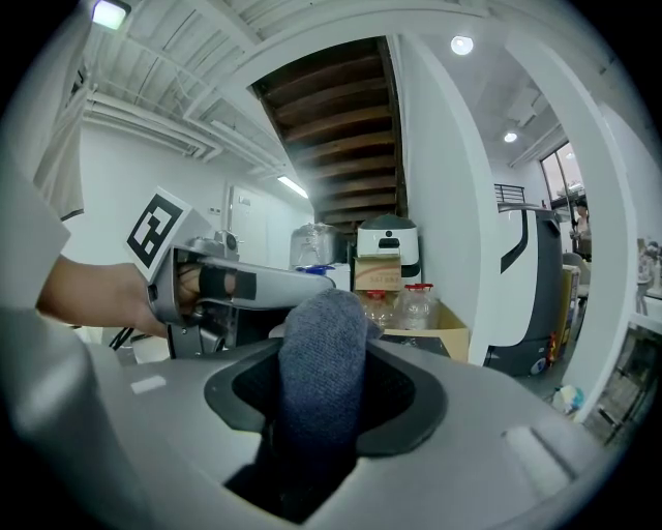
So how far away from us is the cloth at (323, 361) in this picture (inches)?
2.6 inches
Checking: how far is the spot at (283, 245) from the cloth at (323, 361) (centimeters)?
370.5 centimeters
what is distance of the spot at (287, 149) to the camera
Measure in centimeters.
155.9 centimeters
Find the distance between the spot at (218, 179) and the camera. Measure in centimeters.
202.5 centimeters
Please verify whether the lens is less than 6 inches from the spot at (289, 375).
yep
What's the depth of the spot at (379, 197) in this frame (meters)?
2.034 meters
